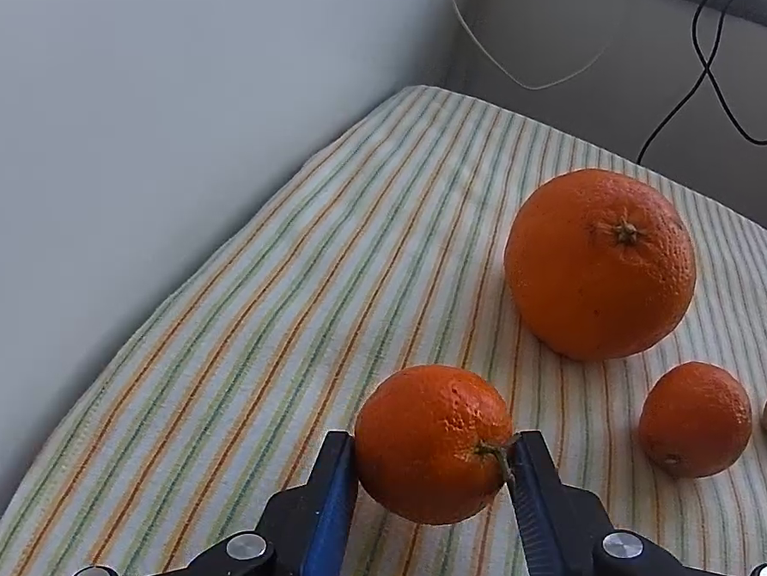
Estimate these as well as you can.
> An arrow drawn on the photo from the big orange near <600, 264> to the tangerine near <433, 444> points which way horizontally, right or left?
Left
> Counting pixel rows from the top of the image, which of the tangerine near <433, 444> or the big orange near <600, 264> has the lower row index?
The big orange
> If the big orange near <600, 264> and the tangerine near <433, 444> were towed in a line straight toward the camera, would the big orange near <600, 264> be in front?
No
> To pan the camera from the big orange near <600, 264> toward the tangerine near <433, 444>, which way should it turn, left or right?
Left
